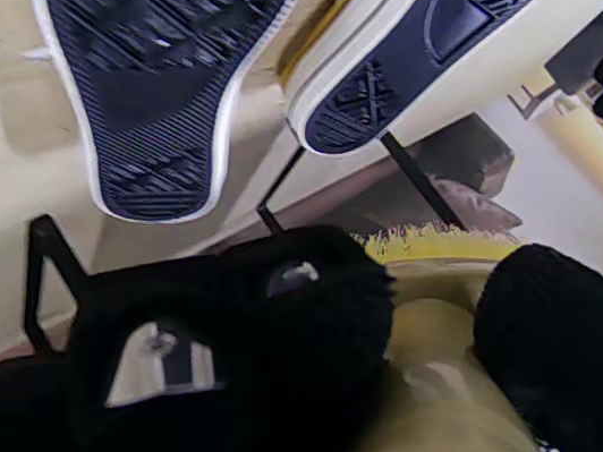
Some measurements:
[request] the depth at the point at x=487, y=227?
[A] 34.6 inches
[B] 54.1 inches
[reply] A
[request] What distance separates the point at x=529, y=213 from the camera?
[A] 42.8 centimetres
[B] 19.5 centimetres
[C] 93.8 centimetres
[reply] C
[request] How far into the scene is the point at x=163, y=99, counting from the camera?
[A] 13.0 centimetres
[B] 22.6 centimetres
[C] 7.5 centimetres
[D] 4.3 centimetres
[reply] B
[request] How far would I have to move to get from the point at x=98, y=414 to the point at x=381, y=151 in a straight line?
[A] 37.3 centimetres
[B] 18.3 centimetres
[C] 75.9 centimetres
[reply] C
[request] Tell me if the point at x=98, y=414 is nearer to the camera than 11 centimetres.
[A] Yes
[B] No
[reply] A
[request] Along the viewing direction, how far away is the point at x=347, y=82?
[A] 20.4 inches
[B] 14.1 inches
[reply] B
